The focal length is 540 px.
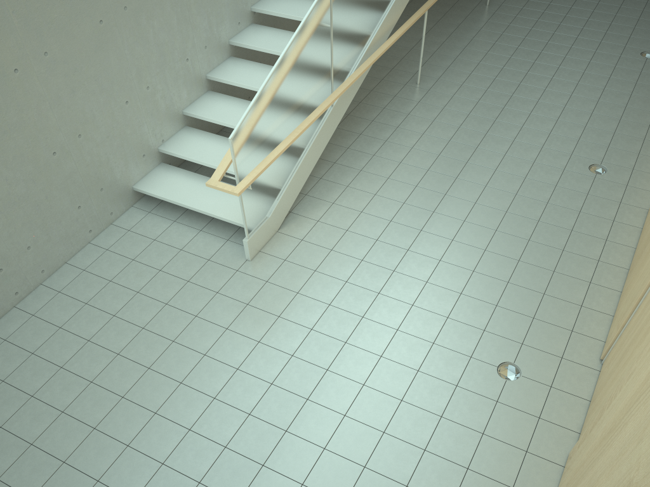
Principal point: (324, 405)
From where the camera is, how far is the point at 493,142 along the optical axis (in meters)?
6.09

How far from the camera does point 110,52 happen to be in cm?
468

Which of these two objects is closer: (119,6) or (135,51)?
(119,6)

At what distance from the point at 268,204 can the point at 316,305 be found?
1.12 m

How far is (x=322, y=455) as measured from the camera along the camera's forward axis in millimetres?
3872

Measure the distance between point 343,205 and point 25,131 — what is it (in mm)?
2847

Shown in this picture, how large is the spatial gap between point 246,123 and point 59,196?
1851mm

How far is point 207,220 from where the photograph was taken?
542 cm

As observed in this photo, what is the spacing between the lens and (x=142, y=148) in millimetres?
5416

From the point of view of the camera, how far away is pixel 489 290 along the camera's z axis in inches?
188

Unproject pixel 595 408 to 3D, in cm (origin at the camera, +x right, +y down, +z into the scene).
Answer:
(189, 2, 377)

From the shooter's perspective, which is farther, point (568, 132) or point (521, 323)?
point (568, 132)

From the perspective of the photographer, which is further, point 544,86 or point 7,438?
point 544,86

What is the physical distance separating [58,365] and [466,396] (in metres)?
3.28

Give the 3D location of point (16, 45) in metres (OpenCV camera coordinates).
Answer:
(-2.27, -2.64, 3.96)

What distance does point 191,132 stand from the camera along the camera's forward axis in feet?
18.9

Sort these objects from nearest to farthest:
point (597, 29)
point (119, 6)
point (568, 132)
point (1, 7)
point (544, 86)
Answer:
1. point (1, 7)
2. point (119, 6)
3. point (568, 132)
4. point (544, 86)
5. point (597, 29)

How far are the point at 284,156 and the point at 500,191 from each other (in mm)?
2274

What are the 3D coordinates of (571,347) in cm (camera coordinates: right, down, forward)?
(200, -47, 438)

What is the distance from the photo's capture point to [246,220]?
4767mm

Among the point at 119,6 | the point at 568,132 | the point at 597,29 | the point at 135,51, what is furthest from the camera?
the point at 597,29

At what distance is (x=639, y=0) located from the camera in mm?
8153

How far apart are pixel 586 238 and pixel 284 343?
310 centimetres
